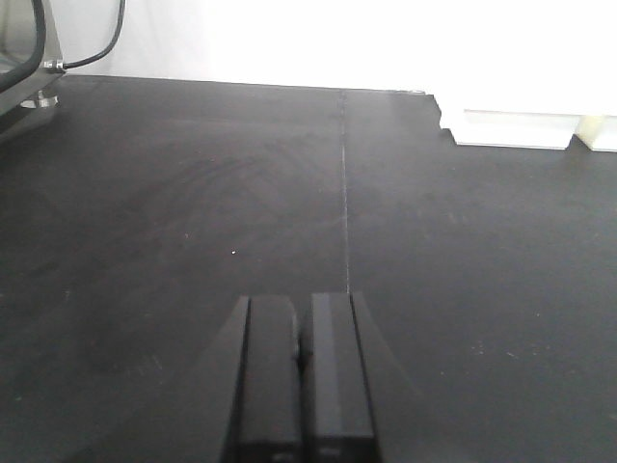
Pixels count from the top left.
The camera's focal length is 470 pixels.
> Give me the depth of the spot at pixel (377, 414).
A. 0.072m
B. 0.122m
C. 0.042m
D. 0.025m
A
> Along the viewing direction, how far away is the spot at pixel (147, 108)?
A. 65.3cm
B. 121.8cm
A
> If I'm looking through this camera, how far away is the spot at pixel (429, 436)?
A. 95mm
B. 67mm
B
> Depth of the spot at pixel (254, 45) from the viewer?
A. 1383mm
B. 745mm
B
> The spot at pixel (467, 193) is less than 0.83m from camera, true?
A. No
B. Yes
B
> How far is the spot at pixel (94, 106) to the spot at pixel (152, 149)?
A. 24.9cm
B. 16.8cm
B
